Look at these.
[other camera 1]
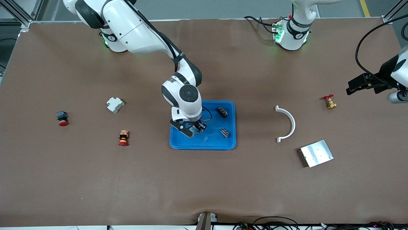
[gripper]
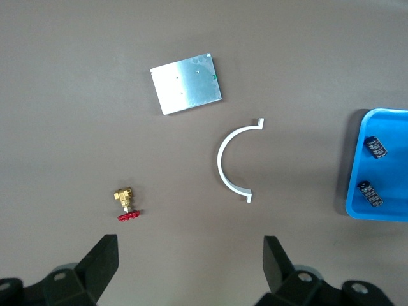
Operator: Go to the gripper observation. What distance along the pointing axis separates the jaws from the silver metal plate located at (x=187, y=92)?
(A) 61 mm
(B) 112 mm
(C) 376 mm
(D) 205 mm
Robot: (C)
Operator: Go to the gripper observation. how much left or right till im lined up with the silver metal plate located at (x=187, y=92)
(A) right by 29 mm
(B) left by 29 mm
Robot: (B)
